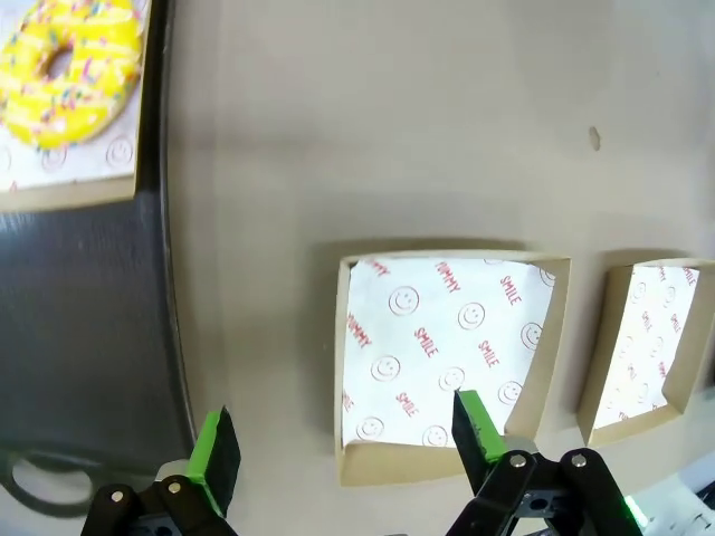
Measured in 3D, the distance from the spot at pixel (337, 275) to the spot at pixel (164, 124) is 0.121 metres.
distance from the spot at pixel (186, 346) to the spot at pixel (127, 346) is roughly 0.037 metres
As the crow flies, the spot at pixel (170, 206) to the spot at pixel (196, 217) is 0.016 metres.
Of the two, the spot at pixel (337, 275) and the spot at pixel (164, 124), the farther is the spot at pixel (337, 275).
